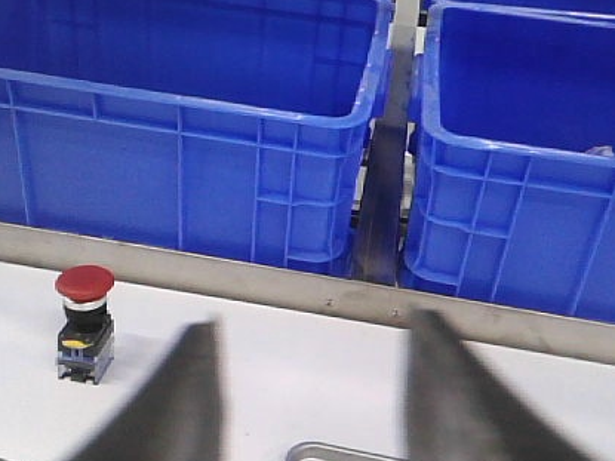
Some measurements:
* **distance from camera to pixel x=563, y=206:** 55 cm.
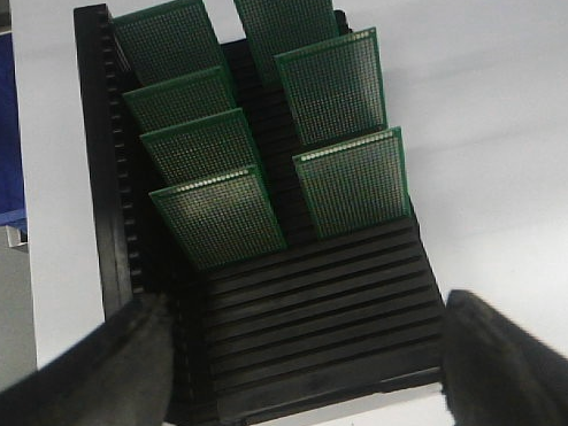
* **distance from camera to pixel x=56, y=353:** 37 cm.
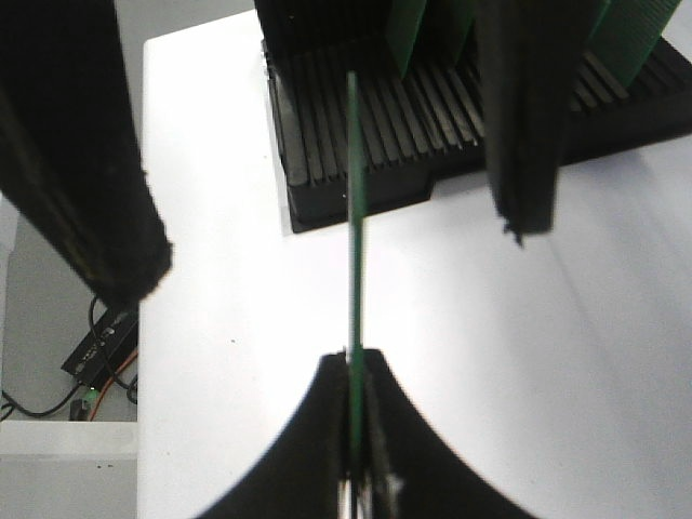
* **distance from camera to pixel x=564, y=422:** 26 cm.
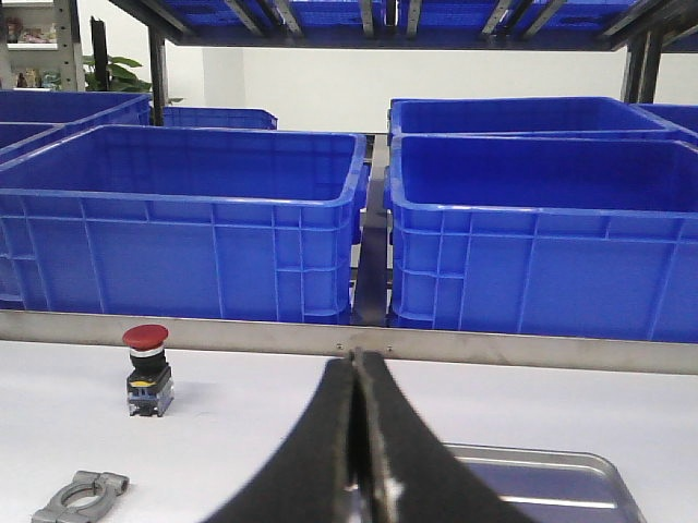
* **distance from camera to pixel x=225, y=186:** 86 cm.
